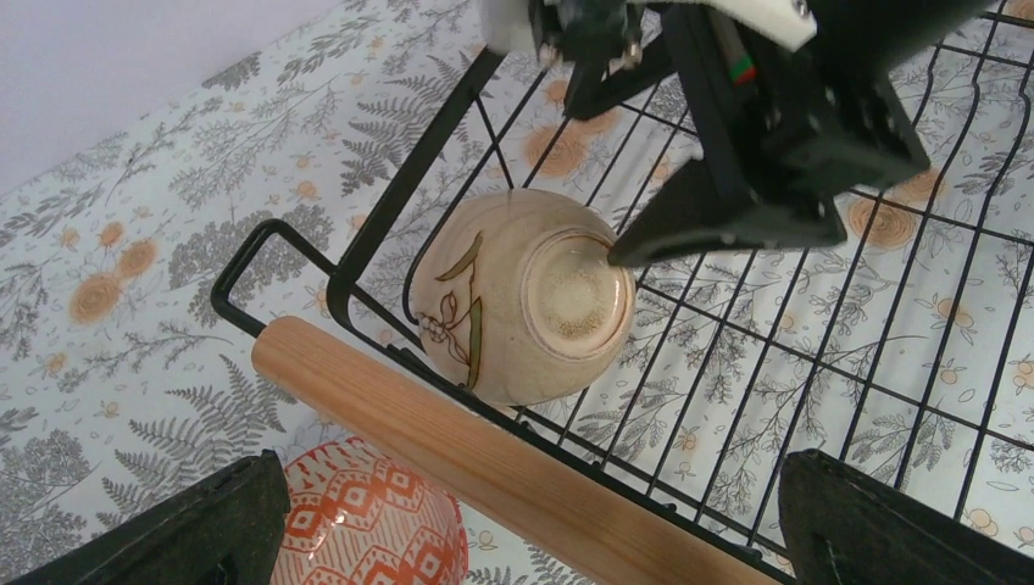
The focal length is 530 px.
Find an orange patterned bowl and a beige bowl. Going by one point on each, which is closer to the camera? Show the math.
Orange patterned bowl: at (374, 533), depth ≈ 29.6 cm
Beige bowl: at (522, 297), depth ≈ 22.8 cm
Compare the depths: 22.8 < 29.6
Closer: beige bowl
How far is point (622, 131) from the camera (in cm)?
38.7
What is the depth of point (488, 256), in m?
0.233
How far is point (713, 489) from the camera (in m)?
0.290
